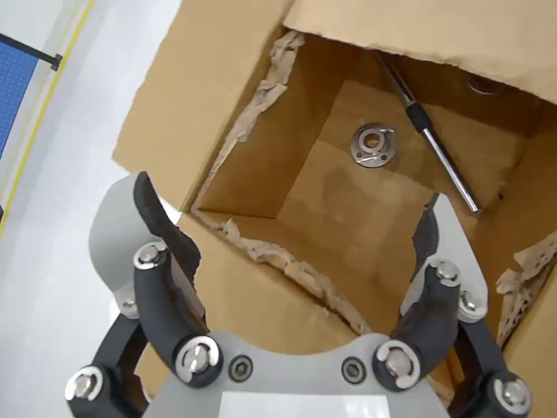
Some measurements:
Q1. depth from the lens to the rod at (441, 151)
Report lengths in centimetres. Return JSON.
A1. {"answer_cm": 28.8}

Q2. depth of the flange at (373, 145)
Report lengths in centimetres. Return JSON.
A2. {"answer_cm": 33.1}

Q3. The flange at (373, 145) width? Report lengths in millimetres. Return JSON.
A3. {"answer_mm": 56}

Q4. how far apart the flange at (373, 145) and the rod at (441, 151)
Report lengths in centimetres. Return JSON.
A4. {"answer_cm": 7.6}

